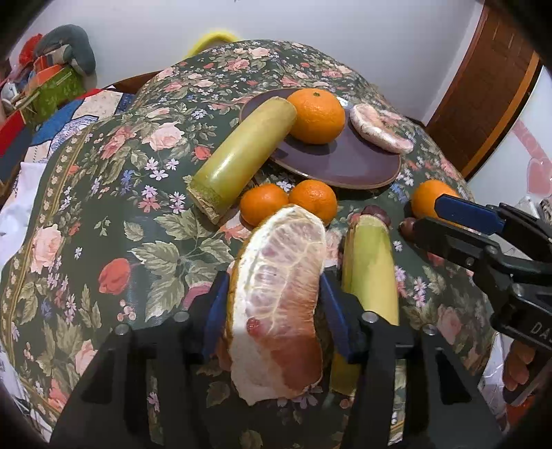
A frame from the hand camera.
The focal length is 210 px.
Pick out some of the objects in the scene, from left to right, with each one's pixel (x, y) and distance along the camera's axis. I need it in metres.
- green sugarcane piece: [217, 184], 0.127 m
- large orange fruit: [258, 203], 0.138 m
- large orange fruit: [316, 197], 0.144 m
- large orange fruit: [321, 117], 0.179 m
- purple plate: [349, 161], 0.213 m
- green sugarcane piece: [368, 270], 0.109 m

